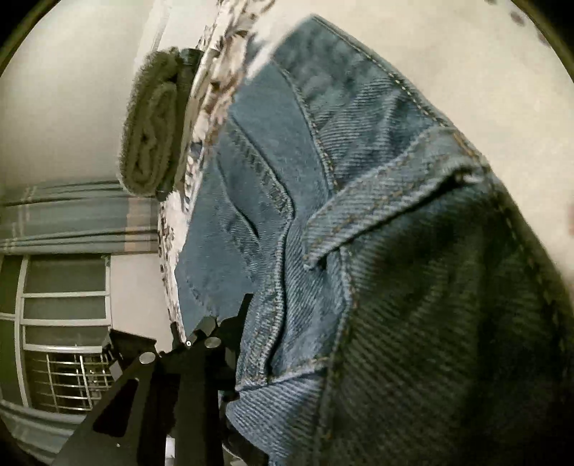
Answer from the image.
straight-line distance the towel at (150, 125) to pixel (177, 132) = 0.062 meters.
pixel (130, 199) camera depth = 2.053 meters.
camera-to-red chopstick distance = Not in this picture.
